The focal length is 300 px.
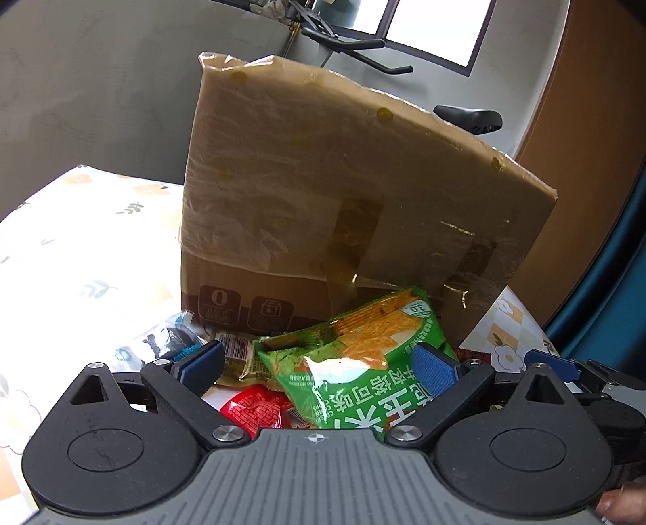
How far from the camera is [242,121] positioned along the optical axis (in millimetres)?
150

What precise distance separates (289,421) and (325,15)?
177.6 centimetres

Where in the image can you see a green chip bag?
(355, 364)

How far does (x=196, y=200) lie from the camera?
18.0 centimetres

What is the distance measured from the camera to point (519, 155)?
0.533 meters

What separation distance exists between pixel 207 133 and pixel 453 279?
21.0 centimetres

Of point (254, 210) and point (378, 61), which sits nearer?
point (254, 210)

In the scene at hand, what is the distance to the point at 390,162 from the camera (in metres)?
0.167

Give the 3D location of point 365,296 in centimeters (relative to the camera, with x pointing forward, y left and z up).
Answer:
(22.8, -3.4, -2.0)

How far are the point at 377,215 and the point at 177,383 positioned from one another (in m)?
0.154

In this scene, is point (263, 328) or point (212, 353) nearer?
point (212, 353)

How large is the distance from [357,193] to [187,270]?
14.0 centimetres

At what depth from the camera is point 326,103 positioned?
0.145m

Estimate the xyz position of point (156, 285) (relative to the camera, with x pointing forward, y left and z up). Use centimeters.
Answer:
(27.2, 17.0, -1.6)

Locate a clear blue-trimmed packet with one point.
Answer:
[162,343]

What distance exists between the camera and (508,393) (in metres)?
0.081

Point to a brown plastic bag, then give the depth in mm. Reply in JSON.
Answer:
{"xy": [343, 194], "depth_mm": 181}

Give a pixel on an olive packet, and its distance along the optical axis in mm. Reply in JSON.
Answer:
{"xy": [238, 360], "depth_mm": 234}

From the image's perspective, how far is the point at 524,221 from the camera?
0.637 feet

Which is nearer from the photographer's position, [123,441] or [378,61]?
[123,441]

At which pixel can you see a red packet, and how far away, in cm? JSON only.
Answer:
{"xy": [254, 412], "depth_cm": 19.2}

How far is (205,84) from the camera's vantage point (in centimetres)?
13.6
